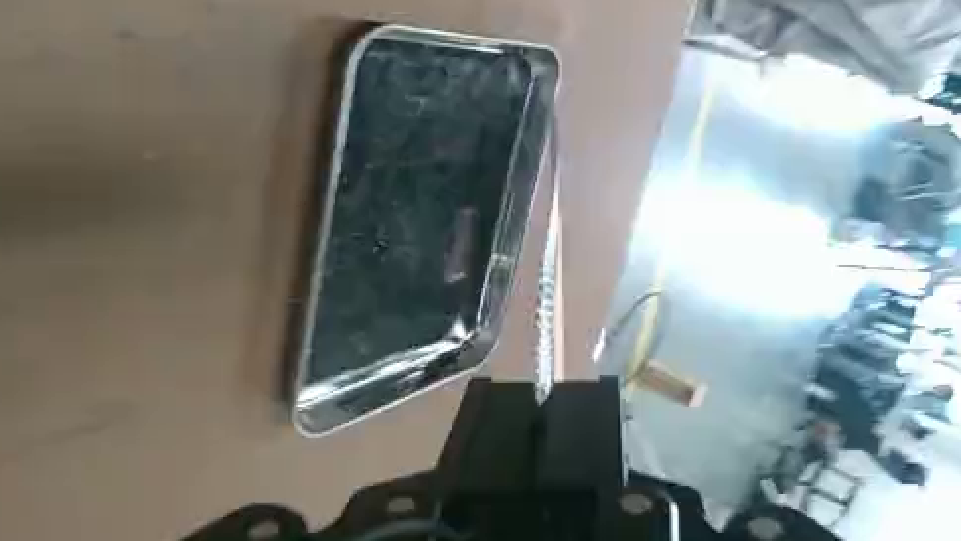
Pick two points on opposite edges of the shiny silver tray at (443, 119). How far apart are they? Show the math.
Physical size ≈ 26.3 cm
Opposite edges: (396, 402), (457, 36)
Size in the image = sqrt((457 - 396)^2 + (402 - 36)^2) = 371 px
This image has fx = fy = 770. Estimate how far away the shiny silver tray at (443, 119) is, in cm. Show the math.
Depth = focal length * physical size / size in the image = 770 * 26.3 / 371 = 54.6 cm
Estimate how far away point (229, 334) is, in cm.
42.3
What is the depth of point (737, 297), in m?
4.181
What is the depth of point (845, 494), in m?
5.816
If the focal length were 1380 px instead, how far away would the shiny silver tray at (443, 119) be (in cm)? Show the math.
Depth = focal length * physical size / size in the image = 1380 * 26.3 / 371 = 97.8 cm
